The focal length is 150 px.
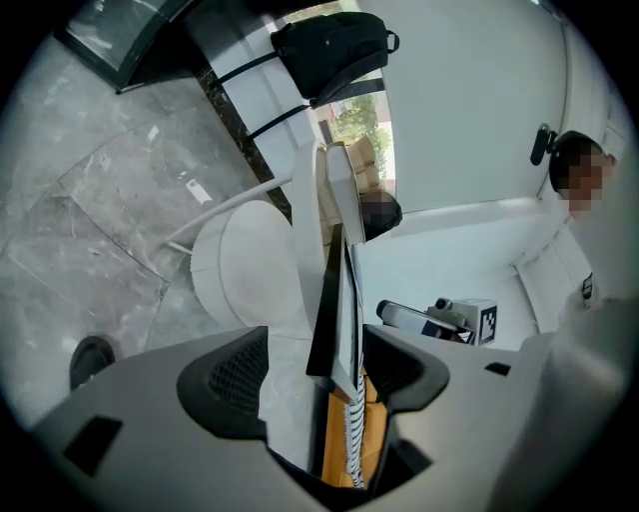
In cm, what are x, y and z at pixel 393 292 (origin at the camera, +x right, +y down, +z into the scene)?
(95.7, 50.6, 180.2)

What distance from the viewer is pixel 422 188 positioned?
98.4cm

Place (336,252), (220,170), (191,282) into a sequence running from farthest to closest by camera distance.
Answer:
(220,170)
(191,282)
(336,252)

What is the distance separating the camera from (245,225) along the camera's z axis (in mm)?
408

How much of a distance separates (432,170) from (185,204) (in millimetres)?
1410

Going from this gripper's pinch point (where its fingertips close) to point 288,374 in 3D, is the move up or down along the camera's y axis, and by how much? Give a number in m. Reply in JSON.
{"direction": "down", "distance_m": 0.649}

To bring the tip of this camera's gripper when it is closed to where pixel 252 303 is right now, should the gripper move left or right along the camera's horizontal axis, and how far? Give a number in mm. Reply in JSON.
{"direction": "left", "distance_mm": 196}

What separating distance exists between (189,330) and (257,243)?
34.9cm

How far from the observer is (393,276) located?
1554 mm

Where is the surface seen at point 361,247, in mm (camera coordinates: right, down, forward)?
(347, -47, 1210)

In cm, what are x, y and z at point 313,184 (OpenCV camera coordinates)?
(-0.7, -7.7, 16.2)

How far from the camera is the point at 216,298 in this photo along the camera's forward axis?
0.328 meters

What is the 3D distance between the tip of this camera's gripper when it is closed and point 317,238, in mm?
76

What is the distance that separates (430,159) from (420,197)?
321mm

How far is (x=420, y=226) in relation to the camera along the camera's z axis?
3.553 ft

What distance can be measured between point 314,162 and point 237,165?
70.4 centimetres

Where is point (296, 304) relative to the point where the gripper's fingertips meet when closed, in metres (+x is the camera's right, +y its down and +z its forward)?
(-0.108, 0.168, 0.519)

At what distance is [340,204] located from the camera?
0.928ft

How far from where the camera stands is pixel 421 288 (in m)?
1.656

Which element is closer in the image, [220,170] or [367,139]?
[220,170]

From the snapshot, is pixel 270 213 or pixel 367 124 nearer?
pixel 270 213

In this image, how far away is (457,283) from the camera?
1.537 metres

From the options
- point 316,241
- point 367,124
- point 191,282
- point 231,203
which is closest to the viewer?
point 316,241

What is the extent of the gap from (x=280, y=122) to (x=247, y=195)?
0.614m

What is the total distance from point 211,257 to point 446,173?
1.443 metres

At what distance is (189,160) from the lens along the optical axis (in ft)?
1.323

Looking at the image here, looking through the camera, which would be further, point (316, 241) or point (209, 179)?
point (209, 179)
